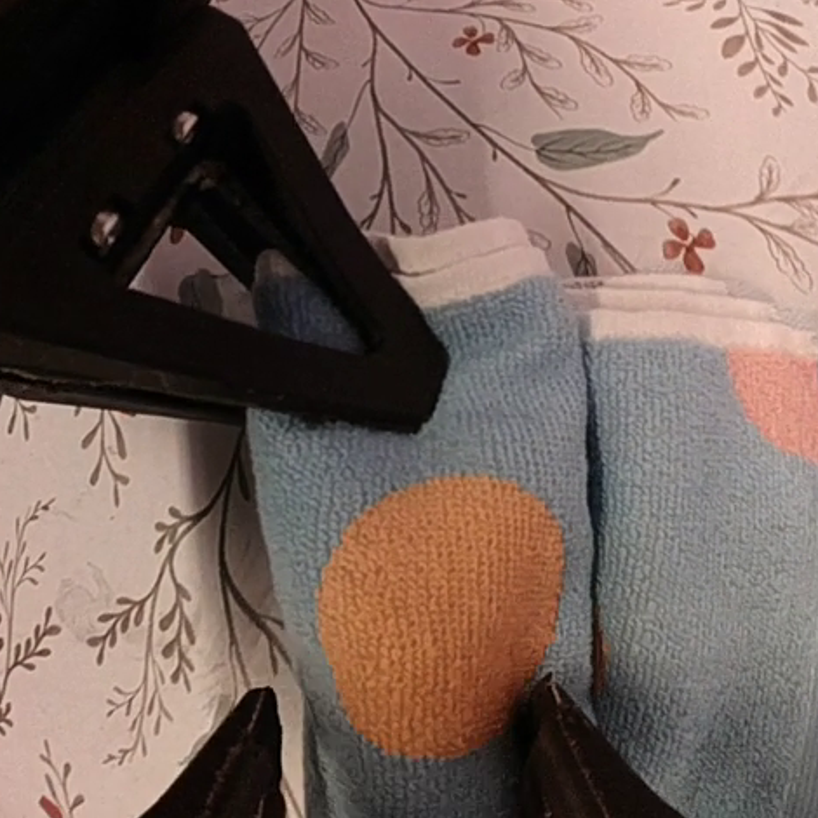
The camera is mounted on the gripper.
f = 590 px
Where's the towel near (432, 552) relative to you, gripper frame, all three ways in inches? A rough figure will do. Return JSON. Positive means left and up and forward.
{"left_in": 0, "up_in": 1, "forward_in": 0}

